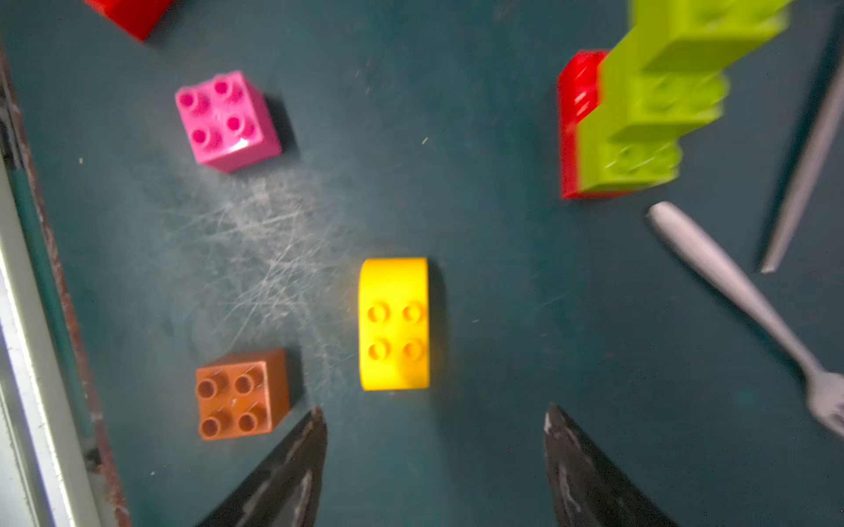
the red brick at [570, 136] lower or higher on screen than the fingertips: higher
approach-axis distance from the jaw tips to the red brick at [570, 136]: 10 cm
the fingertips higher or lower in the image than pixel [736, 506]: higher
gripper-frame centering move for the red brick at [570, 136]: 7 cm right / 7 cm up
